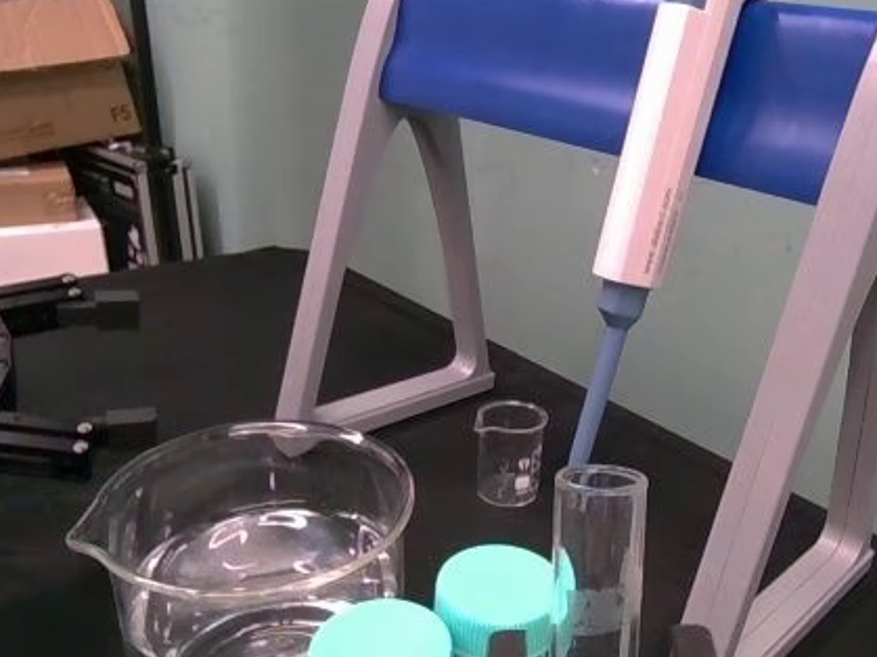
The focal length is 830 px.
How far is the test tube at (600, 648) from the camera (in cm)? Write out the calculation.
True size ≈ 1.6 cm
Edges: (553, 646), (637, 650)
Size in pixels = √((637 − 553)² + (650 − 646)²) = 84 px
Depth = focal length × true size / size in pixels = 830 × 1.6 / 84 = 15.8 cm
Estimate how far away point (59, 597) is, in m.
0.366
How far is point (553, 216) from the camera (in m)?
0.960
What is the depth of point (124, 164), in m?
1.590
